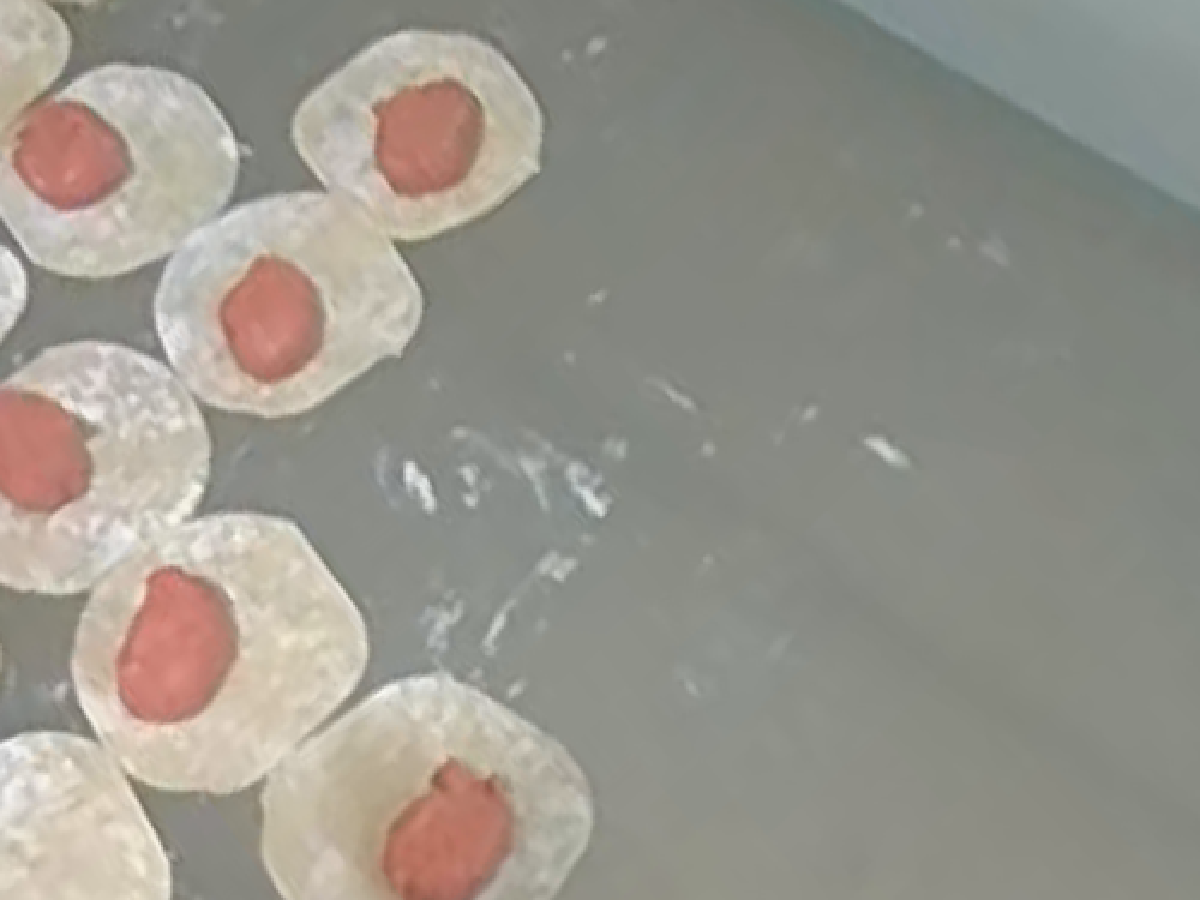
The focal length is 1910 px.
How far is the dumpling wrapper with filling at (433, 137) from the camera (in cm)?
66.1
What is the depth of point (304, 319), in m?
0.614
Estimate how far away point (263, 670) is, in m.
0.557
